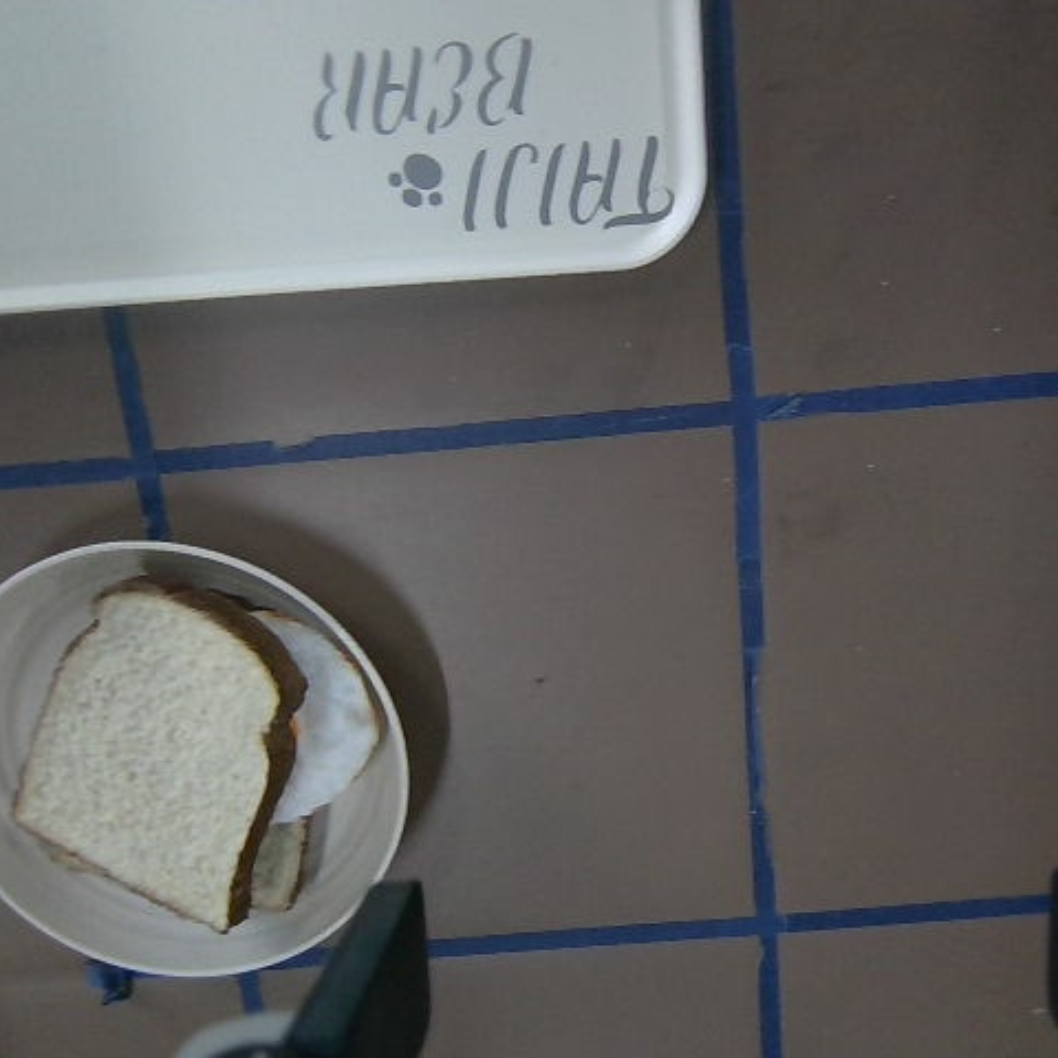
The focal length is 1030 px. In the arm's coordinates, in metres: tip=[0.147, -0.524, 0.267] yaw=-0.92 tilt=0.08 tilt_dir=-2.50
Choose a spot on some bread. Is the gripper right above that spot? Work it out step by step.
Bread: pixel (157, 765)
Spot straight below the gripper: (684, 542)
Error right in the picture ≈ -0.211 m
Error up in the picture ≈ -0.078 m
Picture right, in the arm's axes = (cos(yaw), sin(yaw)) = (cos(-0.92), sin(-0.92)) = (0.606, -0.796)
Picture up, in the arm's axes = (-sin(yaw), cos(yaw)) = (0.796, 0.606)
Move = error right × picture right + error up × picture up = -0.211 × (0.606, -0.796) + (-0.078) × (0.796, 0.606) = (-0.190, 0.121) m
Goal = tip + move = (0.147, -0.524) + (-0.190, 0.121) = (-0.043, -0.403) m
Length of the move = √((-0.190)² + 0.121²) = 0.225 m
Lined up (within 0.02 m)? 0.225 ≥ 0.02, so no
